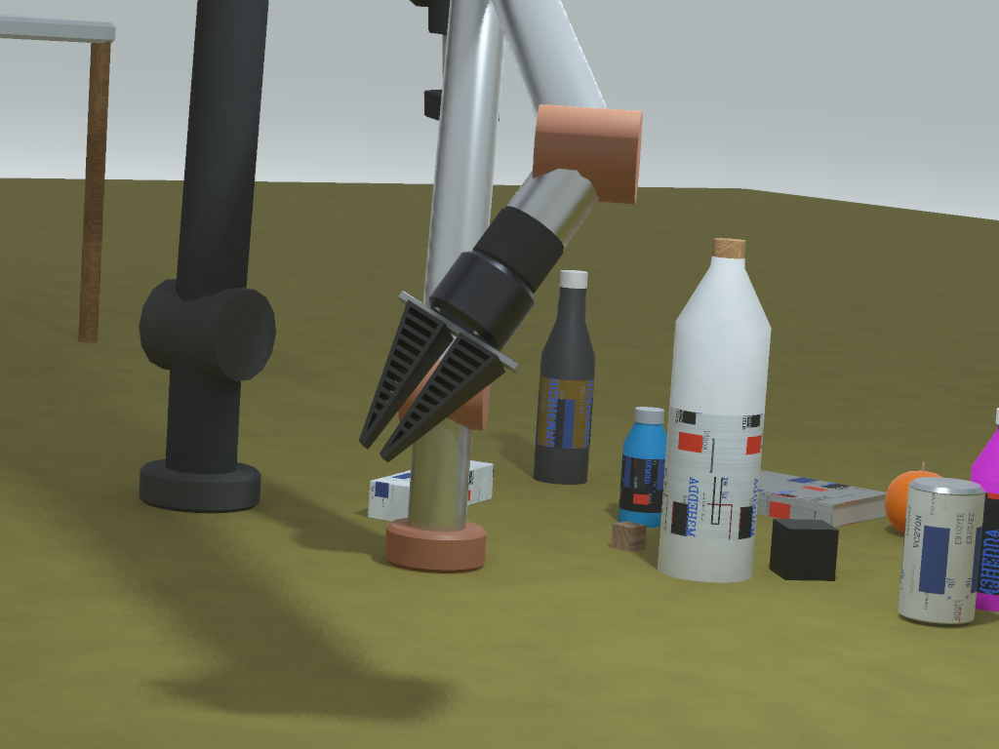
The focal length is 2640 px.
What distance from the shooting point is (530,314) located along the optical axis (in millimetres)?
4567

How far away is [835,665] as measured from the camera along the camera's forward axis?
212.4 centimetres

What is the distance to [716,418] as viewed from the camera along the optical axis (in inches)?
94.40

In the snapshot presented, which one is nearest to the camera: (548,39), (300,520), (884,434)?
(548,39)

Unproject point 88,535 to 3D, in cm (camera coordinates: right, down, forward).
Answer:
(-38.1, 14.9, 244.6)

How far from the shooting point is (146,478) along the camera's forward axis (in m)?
2.608

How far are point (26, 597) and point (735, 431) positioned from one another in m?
0.656

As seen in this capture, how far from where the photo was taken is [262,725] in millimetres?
1838

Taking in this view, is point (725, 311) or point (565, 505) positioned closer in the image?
point (725, 311)

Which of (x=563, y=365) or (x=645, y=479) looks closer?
(x=645, y=479)

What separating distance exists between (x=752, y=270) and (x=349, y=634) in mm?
3685

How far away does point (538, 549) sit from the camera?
99.13 inches

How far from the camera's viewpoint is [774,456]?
3172 millimetres

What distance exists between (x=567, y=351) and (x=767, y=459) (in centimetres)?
39.1

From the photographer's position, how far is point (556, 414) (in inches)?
113.26

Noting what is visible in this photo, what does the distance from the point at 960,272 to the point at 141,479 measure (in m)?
3.696

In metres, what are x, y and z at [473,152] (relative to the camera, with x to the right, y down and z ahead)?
(-0.023, -0.202, 2.402)
